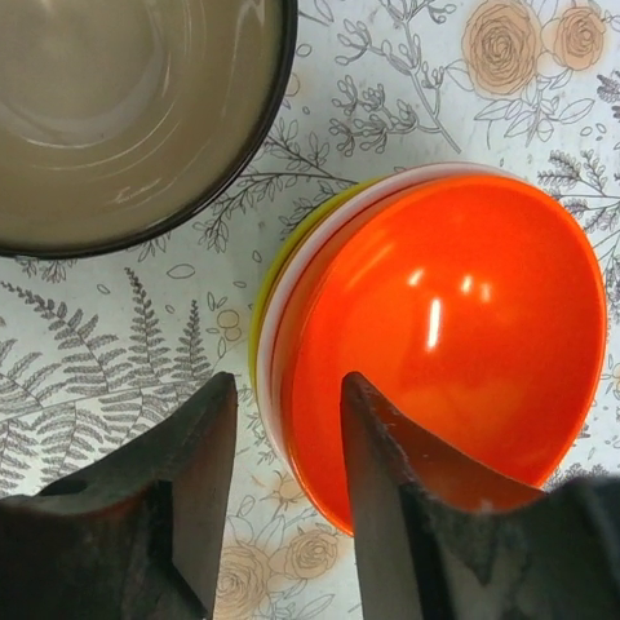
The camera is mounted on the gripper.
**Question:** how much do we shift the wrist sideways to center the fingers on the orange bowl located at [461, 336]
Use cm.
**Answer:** 6.3 right

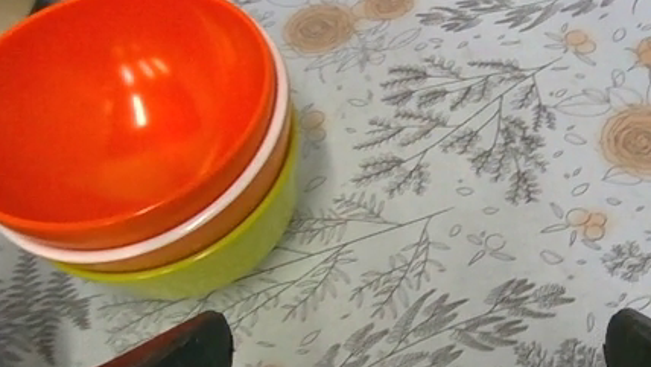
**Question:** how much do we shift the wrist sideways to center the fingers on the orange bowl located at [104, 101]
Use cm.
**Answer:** 12.2 left

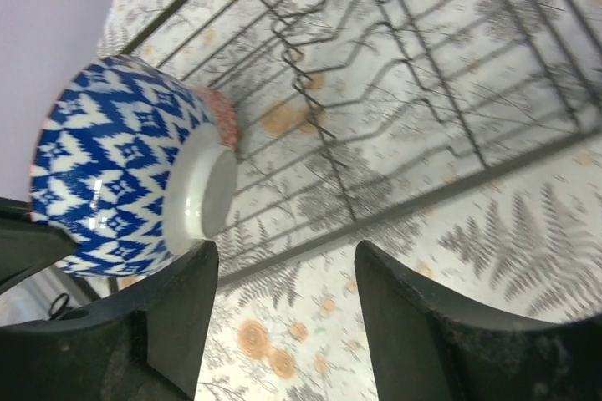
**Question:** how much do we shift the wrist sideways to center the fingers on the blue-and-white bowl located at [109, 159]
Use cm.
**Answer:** 6.9 left

